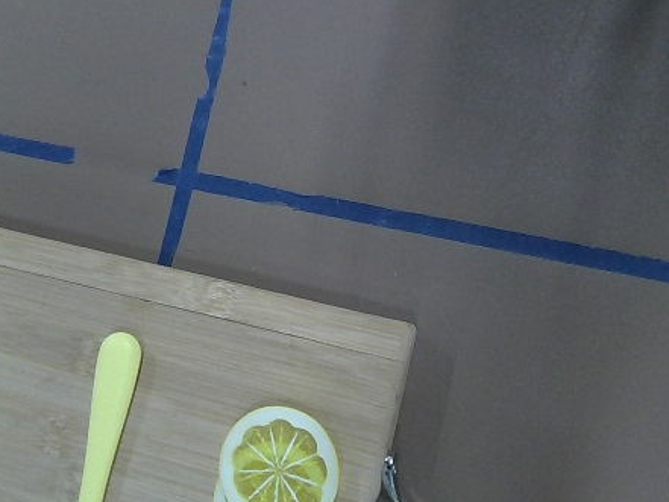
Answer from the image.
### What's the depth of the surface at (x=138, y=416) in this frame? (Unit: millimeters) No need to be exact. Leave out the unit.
353

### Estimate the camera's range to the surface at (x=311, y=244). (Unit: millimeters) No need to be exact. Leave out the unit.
361

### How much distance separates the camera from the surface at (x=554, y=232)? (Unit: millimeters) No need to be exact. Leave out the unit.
334

